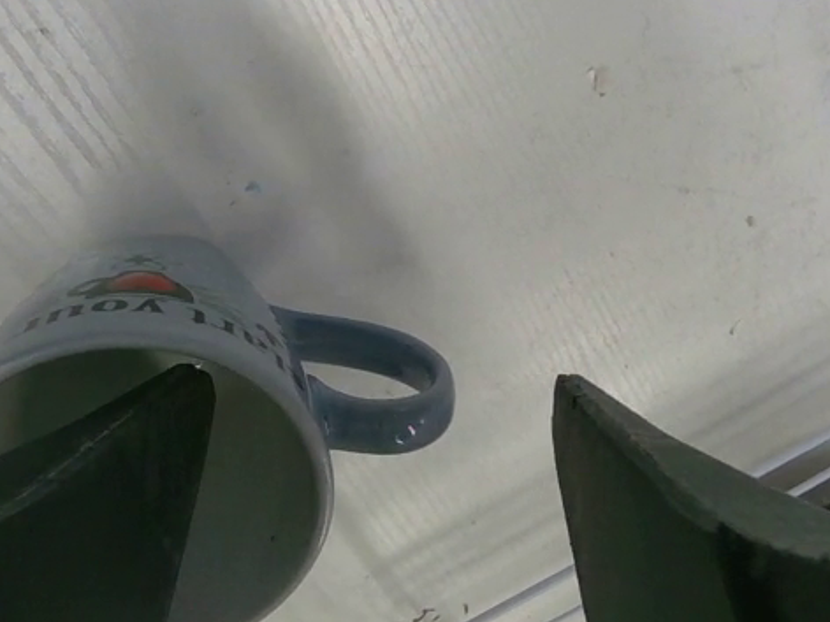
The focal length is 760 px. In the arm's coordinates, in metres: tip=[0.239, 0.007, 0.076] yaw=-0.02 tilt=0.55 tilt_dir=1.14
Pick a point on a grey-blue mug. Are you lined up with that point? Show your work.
Grey-blue mug: at (152, 306)
Spot straight below the gripper: (327, 268)
Gap right in the image: about -0.039 m
Gap up in the image: about 0.021 m (measured in the arm's xy plane; from this camera angle, the point appears below the landing spot)
Image right, in the arm's axes = (cos(yaw), sin(yaw)) = (cos(-0.02), sin(-0.02)) = (1.000, -0.020)
Image up, in the arm's axes = (-sin(yaw), cos(yaw)) = (0.020, 1.000)
Move = gap right * image right + gap up * image up = -0.039 * (1.000, -0.020) + 0.021 * (0.020, 1.000) = (-0.039, 0.022) m
Goal = tip + move = (0.239, 0.007) + (-0.039, 0.022) = (0.200, 0.029) m
Length of the move = sqrt((-0.039)^2 + 0.022^2) = 0.045 m
Lined up (within 0.02 m)? 0.045 >= 0.02, so no
